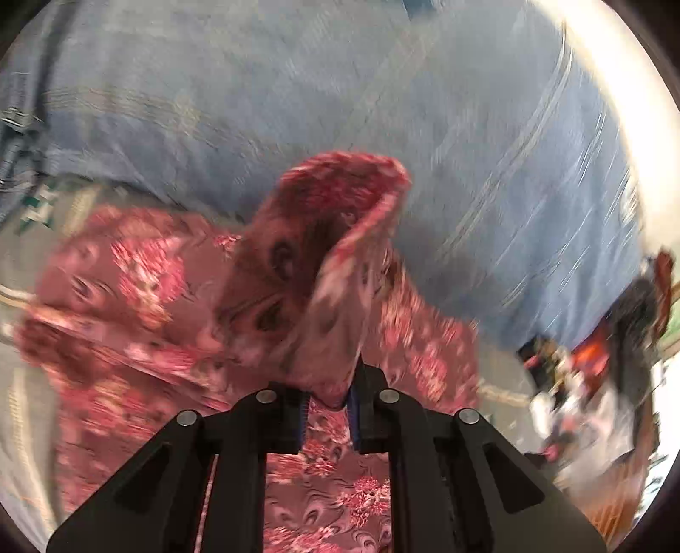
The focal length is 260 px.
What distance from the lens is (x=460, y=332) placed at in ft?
1.018

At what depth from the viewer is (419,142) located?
0.169 metres

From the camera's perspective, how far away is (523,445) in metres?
0.286

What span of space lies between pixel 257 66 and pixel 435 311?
1.018ft

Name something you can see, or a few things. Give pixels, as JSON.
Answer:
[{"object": "floral cloth", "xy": [332, 272]}]

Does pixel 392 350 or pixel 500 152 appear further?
pixel 392 350

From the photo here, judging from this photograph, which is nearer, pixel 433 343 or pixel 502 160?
pixel 502 160

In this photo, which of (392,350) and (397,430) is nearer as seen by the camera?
(397,430)

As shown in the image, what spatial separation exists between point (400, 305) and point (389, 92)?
0.211 meters

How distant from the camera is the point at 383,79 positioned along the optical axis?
137mm

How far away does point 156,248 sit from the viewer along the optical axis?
0.183 meters

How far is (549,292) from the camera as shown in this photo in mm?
288

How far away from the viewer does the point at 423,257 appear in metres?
0.254

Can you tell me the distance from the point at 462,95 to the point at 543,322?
0.394 meters

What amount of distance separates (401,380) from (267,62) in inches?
11.32

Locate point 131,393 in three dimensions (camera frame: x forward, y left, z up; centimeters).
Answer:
(13.8, 14.6, -8.3)

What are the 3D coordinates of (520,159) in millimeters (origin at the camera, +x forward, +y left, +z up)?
(168, -168, 106)

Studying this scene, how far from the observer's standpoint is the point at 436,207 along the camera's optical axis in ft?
0.684
